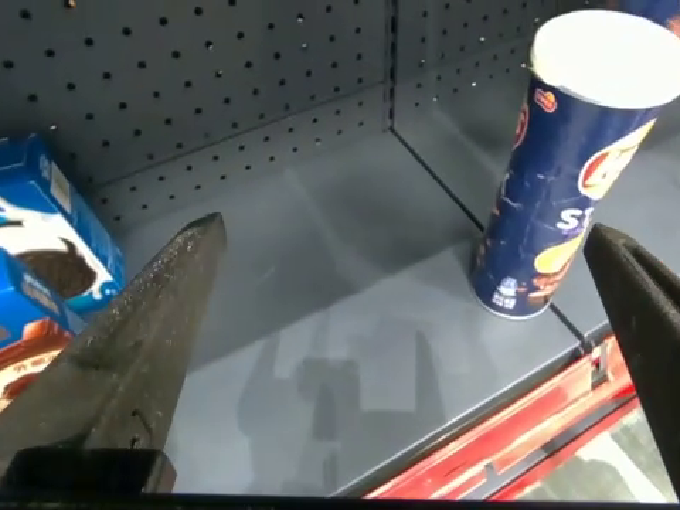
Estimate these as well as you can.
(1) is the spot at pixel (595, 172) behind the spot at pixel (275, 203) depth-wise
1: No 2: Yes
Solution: 1
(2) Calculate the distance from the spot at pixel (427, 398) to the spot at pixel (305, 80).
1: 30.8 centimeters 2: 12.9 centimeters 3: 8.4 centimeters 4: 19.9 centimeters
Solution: 1
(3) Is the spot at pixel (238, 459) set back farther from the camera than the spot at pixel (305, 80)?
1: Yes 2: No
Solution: 2
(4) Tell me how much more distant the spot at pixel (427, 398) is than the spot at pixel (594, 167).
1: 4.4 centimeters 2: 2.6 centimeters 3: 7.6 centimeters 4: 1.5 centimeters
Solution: 3
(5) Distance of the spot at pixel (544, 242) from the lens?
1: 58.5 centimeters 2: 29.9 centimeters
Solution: 2
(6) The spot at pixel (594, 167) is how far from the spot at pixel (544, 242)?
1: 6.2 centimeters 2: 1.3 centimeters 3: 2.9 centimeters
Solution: 1
